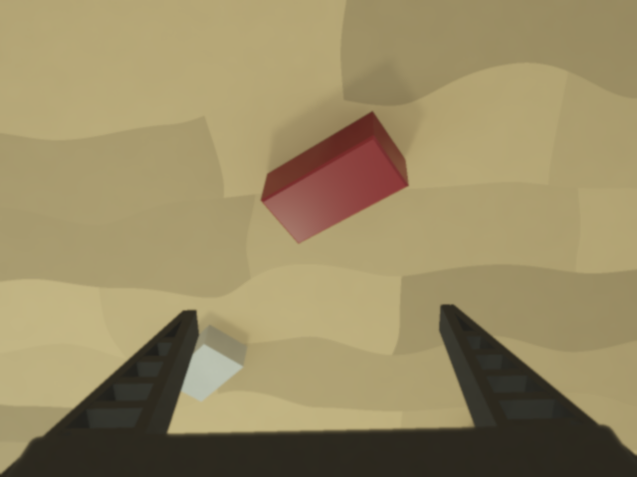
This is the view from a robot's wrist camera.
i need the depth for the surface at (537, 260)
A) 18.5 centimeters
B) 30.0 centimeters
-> B) 30.0 centimeters
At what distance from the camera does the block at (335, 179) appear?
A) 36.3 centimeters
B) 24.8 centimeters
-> B) 24.8 centimeters
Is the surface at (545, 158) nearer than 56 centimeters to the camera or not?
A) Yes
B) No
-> A) Yes
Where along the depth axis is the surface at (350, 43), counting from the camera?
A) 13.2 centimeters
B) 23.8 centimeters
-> B) 23.8 centimeters
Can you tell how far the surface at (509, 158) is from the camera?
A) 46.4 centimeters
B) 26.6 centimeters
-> B) 26.6 centimeters
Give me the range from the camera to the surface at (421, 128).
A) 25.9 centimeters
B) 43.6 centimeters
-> A) 25.9 centimeters
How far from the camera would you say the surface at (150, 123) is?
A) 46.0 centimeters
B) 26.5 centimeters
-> B) 26.5 centimeters
